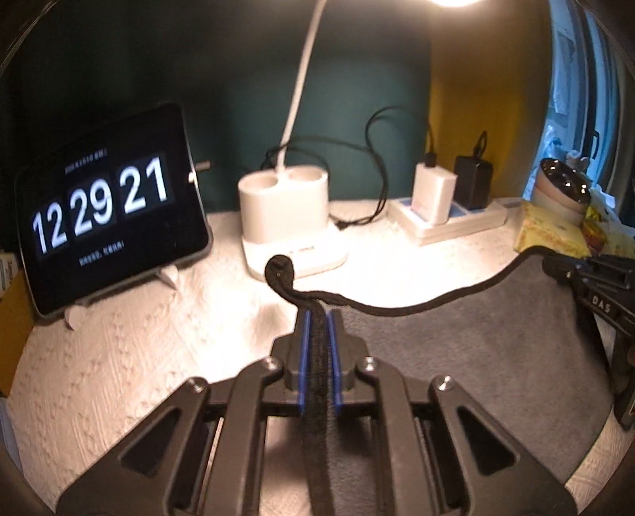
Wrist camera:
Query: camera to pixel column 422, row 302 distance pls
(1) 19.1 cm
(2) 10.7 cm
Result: 1
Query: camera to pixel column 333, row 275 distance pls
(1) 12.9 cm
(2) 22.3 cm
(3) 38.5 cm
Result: 2
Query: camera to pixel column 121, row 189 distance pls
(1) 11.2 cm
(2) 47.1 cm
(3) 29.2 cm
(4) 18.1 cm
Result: 4
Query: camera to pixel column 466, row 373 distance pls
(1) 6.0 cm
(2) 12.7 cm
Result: 2
